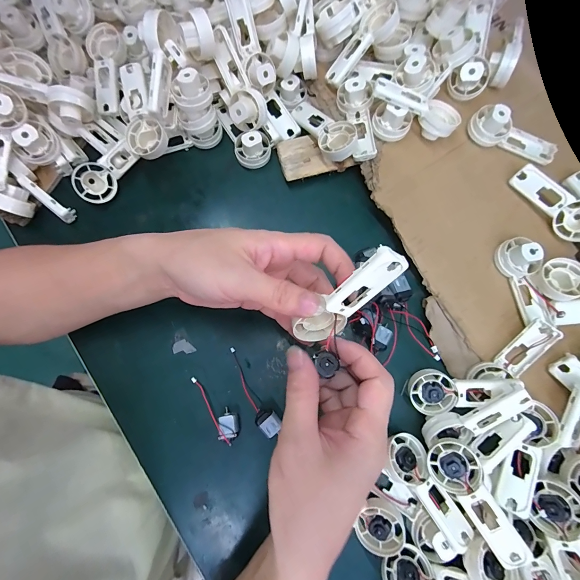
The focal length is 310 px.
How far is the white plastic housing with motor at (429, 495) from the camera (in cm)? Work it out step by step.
Edges: (393, 435), (463, 553)
Actual size ≈ 11.8 cm
Size in pixels = √((463 − 393)² + (553 − 435)²) = 137 px
Depth = focal length × actual size / size in pixels = 310 × 11.8 / 137 = 26.7 cm
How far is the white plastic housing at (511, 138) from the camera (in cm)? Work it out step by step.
Edges: (468, 122), (557, 150)
Actual size ≈ 9.7 cm
Size in pixels = √((557 − 468)² + (150 − 122)²) = 93 px
Depth = focal length × actual size / size in pixels = 310 × 9.7 / 93 = 32.3 cm
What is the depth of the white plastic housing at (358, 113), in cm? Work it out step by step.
Edges: (349, 76), (368, 160)
Actual size ≈ 9.1 cm
Size in pixels = √((368 − 349)² + (160 − 76)²) = 86 px
Depth = focal length × actual size / size in pixels = 310 × 9.1 / 86 = 32.8 cm
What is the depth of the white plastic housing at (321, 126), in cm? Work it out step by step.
Edges: (302, 101), (347, 158)
Actual size ≈ 7.8 cm
Size in pixels = √((347 − 302)² + (158 − 101)²) = 73 px
Depth = focal length × actual size / size in pixels = 310 × 7.8 / 73 = 33.1 cm
